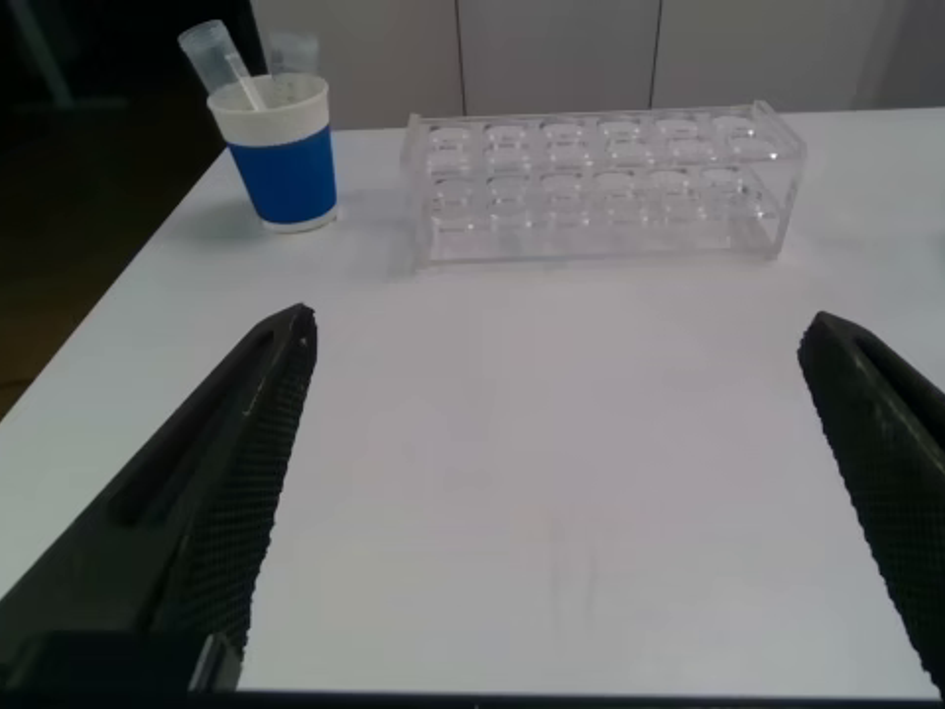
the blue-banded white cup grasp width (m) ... 0.062
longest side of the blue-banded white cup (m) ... 0.103
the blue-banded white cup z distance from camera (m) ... 0.406
